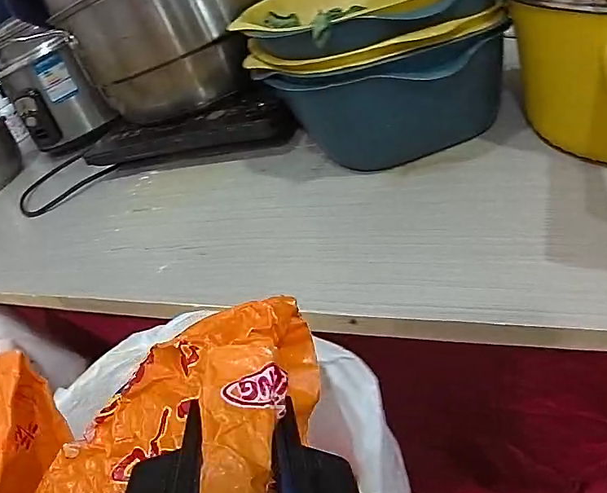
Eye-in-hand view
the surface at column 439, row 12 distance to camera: 31.5 centimeters
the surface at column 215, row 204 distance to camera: 46.3 centimeters
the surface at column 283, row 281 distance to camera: 34.2 centimeters
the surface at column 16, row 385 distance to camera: 16.1 centimeters
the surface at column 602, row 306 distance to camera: 24.1 centimeters
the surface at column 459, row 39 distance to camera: 33.3 centimeters
